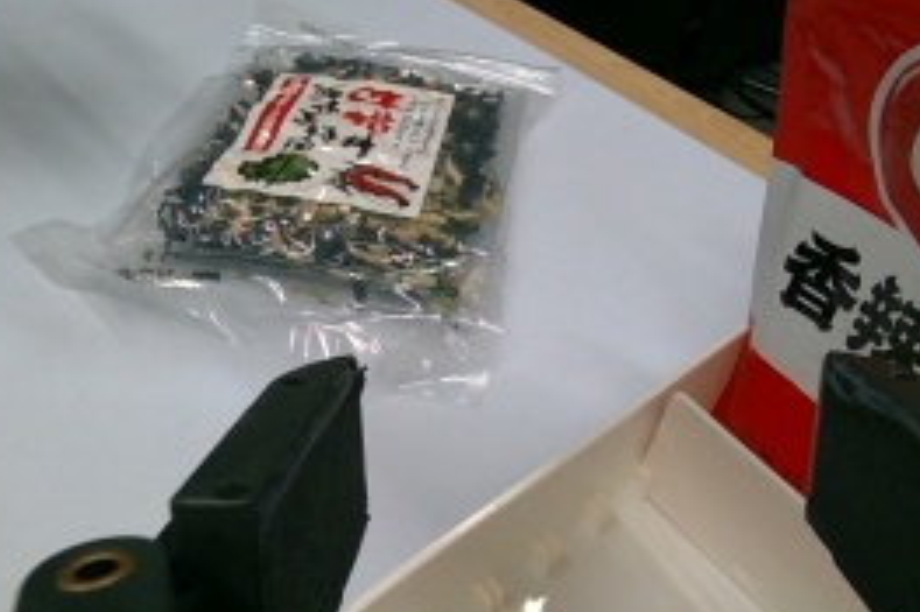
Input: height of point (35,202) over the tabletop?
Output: Approx. 0.0 inches.
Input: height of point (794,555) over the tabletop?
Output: Approx. 1.5 inches.
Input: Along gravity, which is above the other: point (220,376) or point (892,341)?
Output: Point (892,341).
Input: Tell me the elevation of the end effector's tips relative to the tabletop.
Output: Approx. 6.3 inches.
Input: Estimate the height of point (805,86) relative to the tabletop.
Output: Approx. 5.8 inches.
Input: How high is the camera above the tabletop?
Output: Approx. 9.7 inches.
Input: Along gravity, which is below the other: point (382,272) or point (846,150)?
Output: Point (382,272).
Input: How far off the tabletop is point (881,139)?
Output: Approx. 5.8 inches.
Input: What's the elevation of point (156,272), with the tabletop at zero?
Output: Approx. 0.6 inches.
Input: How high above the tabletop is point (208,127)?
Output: Approx. 0.7 inches.
